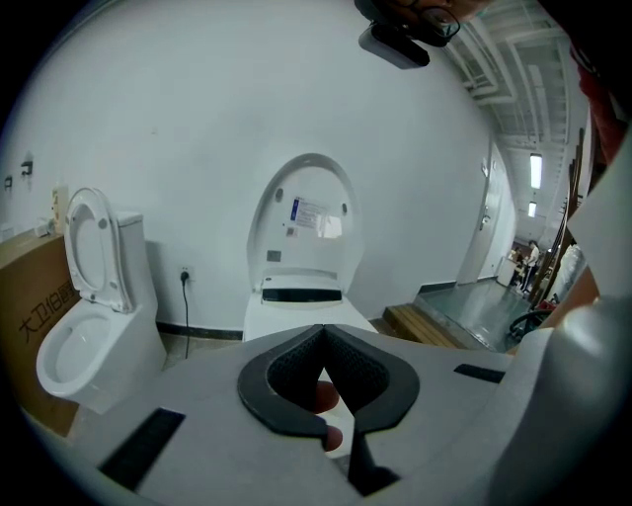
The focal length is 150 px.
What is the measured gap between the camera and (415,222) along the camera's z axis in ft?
2.802

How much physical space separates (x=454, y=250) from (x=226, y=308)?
6.223 ft

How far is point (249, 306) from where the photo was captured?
17.92 inches

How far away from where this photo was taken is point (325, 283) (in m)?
0.588

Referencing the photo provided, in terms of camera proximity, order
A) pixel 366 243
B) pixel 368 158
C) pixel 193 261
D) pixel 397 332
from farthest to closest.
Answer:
pixel 397 332
pixel 366 243
pixel 368 158
pixel 193 261

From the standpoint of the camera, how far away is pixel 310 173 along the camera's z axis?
1.741 feet

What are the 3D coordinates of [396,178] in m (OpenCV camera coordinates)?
(0.418, -0.395, 0.701)

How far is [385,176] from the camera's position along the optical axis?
2.225ft

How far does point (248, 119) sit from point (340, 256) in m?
0.665

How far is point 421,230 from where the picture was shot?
2.944ft

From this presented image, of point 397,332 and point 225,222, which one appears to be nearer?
point 225,222

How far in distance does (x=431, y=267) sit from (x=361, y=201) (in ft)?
3.044

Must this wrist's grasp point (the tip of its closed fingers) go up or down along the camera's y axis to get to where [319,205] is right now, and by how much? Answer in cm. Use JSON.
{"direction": "up", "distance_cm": 23.5}

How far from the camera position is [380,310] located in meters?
1.048

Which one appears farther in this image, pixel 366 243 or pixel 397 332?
pixel 397 332

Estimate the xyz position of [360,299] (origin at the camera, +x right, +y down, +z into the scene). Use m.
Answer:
(0.278, 0.316, 0.932)

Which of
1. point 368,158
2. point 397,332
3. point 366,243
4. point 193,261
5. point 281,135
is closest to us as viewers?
point 281,135

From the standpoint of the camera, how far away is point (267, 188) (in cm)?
44.6

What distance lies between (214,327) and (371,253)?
0.994m

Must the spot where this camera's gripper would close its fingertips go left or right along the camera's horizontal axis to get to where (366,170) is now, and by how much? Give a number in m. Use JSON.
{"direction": "right", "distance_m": 0.221}

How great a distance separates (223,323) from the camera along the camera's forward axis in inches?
27.67

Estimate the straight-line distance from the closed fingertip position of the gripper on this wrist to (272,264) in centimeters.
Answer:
46.0

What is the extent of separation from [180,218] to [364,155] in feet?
2.803

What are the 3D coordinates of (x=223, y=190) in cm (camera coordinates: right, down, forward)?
(-36.8, -23.9, 49.9)

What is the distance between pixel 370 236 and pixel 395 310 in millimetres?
674

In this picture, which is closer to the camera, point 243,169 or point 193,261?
point 243,169

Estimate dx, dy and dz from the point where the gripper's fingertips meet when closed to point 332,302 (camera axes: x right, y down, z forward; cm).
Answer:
(4.4, 14.0, 43.5)
